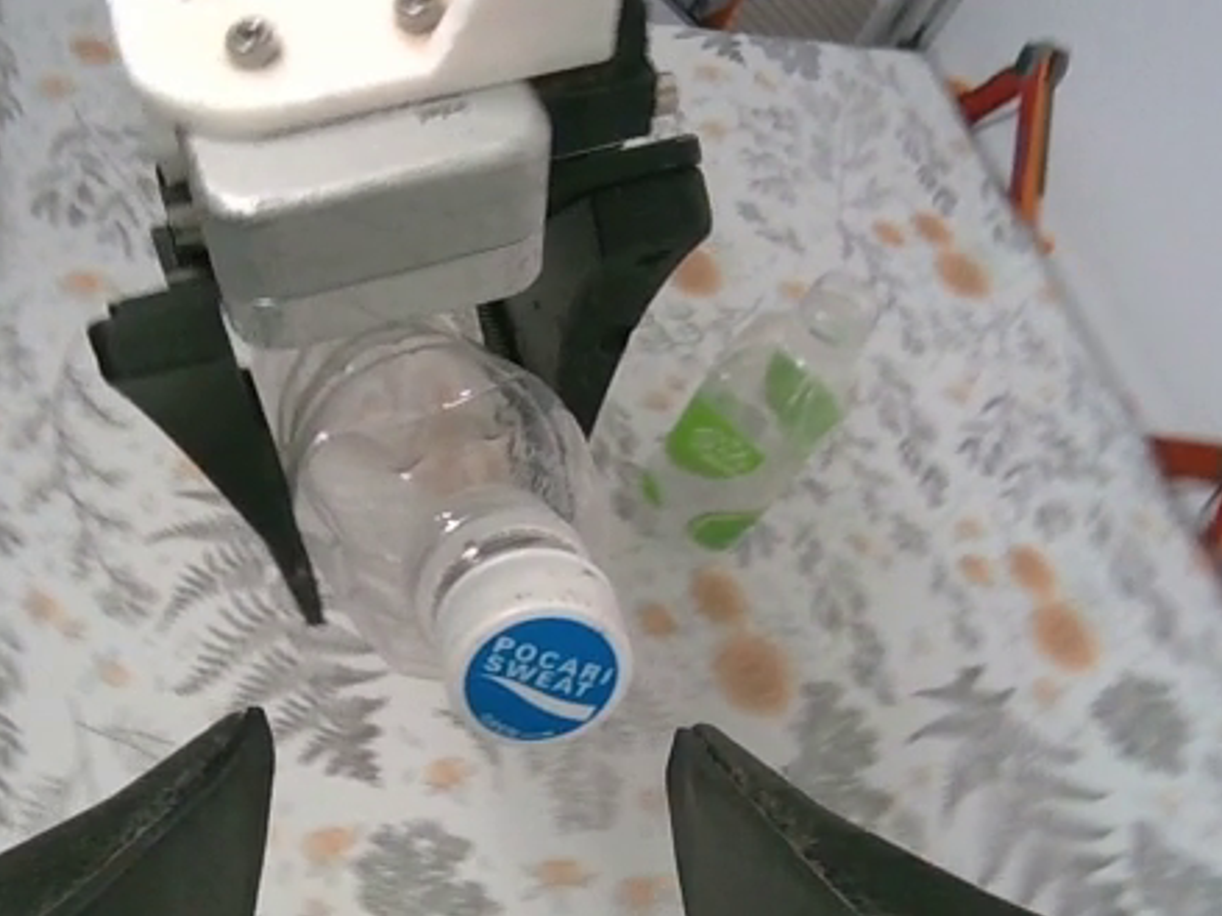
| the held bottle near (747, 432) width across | 0.057 m |
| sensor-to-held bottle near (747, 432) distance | 0.460 m |
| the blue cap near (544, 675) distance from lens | 0.169 m |
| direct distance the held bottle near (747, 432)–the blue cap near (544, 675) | 0.319 m |
